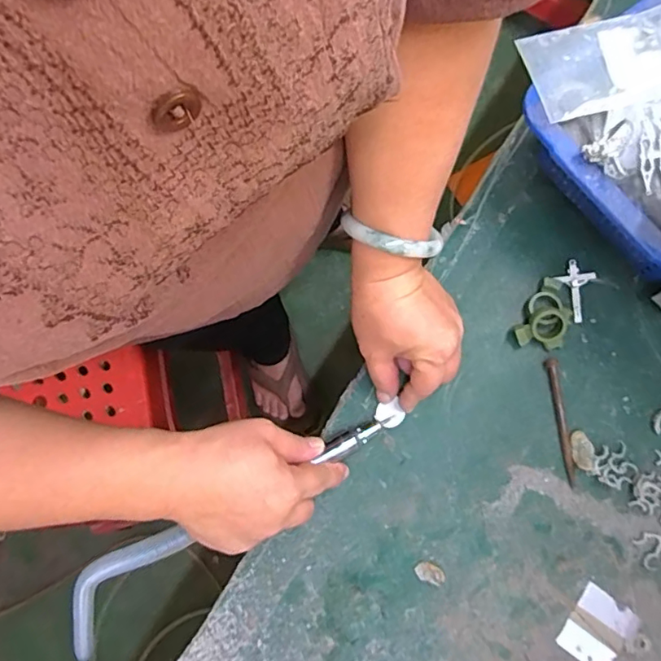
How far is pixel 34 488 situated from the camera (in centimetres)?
27.4

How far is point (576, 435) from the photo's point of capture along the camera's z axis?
38.9cm

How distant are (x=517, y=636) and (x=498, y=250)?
287mm

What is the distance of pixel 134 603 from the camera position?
3.372ft

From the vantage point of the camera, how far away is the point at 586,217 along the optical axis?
417 mm

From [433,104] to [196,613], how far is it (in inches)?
41.35

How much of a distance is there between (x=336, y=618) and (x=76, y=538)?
0.922 metres

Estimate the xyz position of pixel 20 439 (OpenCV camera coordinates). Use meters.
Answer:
(-0.164, 0.058, 0.277)

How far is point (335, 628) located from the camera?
1.211 feet

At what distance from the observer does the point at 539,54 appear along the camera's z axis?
361 mm

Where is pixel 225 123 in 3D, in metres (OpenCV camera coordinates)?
(-0.028, -0.056, 0.141)

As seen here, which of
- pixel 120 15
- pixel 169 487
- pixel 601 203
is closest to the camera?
pixel 120 15

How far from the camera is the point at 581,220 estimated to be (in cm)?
42.3

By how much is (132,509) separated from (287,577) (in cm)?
13.8

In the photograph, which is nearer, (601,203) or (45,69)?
(45,69)

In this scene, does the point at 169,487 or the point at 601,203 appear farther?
the point at 601,203

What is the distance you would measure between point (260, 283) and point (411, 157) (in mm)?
132

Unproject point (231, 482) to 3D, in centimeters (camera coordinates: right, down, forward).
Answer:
(-5.9, 9.1, 31.3)

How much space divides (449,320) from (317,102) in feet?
0.734

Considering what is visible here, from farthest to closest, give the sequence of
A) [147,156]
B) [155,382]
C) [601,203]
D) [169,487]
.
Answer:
[155,382] > [601,203] > [169,487] > [147,156]

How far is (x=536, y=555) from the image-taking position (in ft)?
1.238

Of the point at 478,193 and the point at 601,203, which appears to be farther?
the point at 478,193

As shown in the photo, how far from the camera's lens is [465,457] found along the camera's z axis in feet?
1.293
